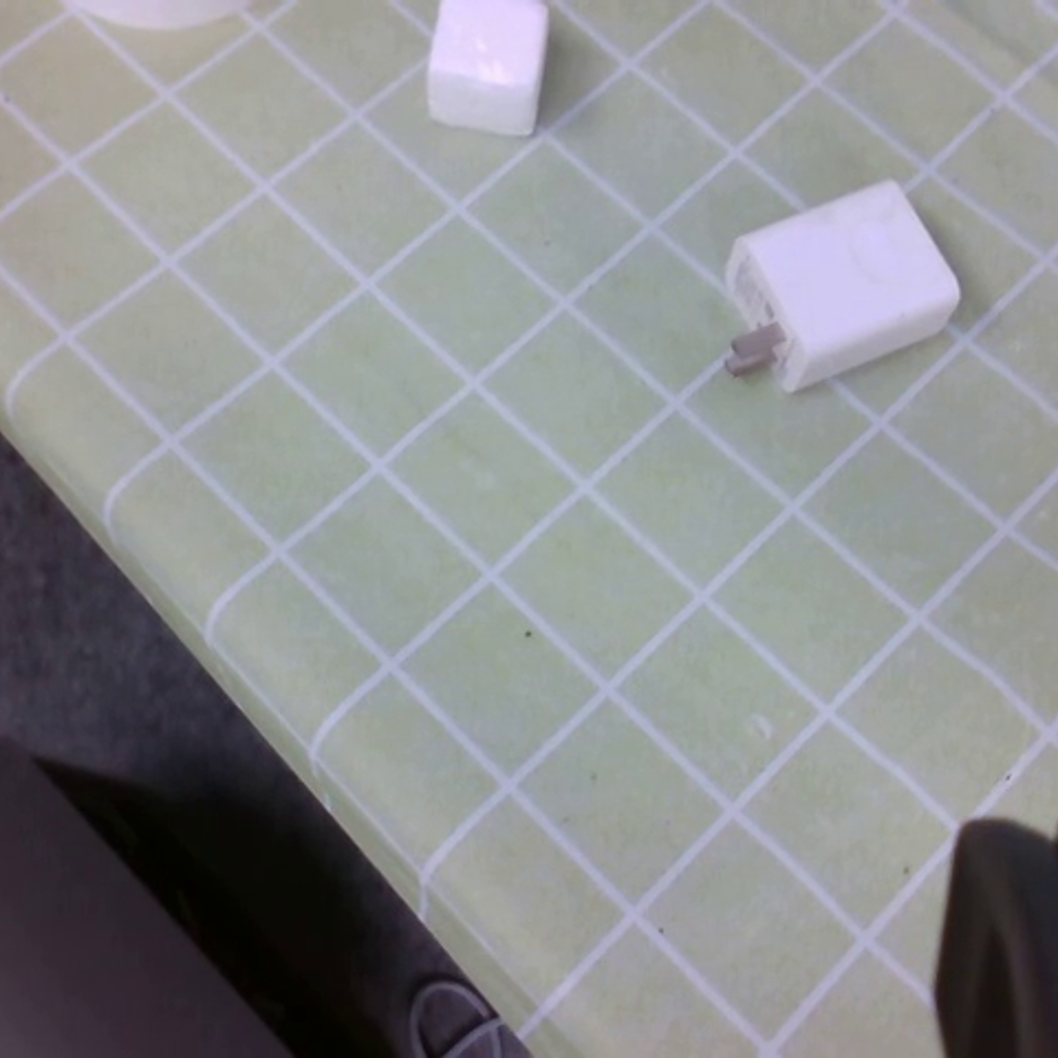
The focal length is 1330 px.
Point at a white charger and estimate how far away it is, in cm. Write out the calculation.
Position in the image: (845, 283)
Opposite edges: (747, 322), (935, 247)
Span in the image = sqrt((935 - 747)^2 + (322 - 247)^2) = 202 px
Real span: about 5.7 cm
Distance from the camera = focal length * real span / span in the image = 1330 * 5.7 / 202 = 37.5 cm
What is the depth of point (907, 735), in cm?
37.2
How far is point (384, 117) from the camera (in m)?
0.435
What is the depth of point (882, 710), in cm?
37.5
